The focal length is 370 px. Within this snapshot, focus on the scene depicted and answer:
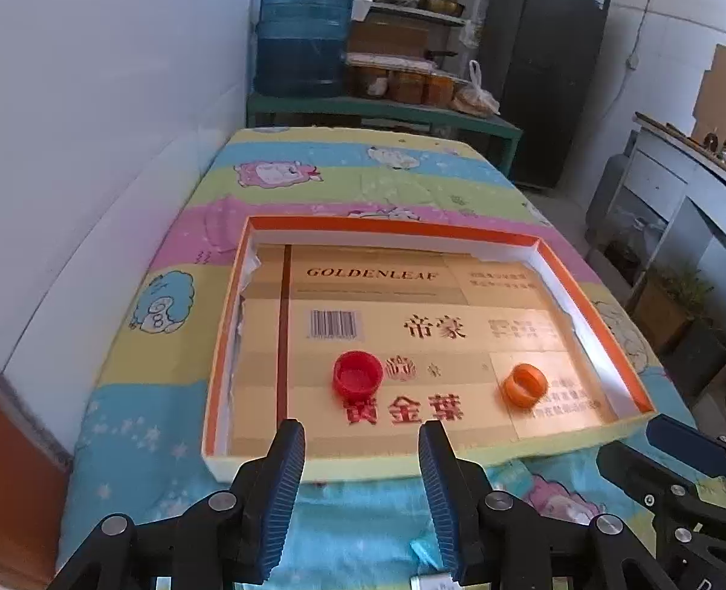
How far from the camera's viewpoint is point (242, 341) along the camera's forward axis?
24.5 cm

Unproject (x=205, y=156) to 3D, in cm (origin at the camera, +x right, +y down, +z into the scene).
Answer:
(-24.2, -22.0, 51.8)

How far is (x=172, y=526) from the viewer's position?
67 millimetres

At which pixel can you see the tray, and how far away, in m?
(570, 281), 0.324 m

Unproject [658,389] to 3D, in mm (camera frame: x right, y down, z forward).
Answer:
(286, 82, 269)

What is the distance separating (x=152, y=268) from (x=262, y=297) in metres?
0.130

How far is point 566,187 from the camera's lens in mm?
2172

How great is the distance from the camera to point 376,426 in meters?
0.215

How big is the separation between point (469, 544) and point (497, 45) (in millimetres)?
2311

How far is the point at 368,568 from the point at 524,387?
0.166 m

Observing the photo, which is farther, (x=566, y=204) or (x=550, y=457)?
(x=566, y=204)

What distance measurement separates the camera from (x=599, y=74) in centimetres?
172.2

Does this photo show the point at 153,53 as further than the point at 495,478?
Yes

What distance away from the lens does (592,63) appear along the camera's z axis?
1616mm

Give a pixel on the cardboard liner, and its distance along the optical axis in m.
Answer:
(430, 305), 0.301 m

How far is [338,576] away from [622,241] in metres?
1.717

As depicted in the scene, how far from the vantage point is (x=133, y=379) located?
21.4 cm

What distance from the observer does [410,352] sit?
0.260 m

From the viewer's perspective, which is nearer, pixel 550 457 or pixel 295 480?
pixel 295 480
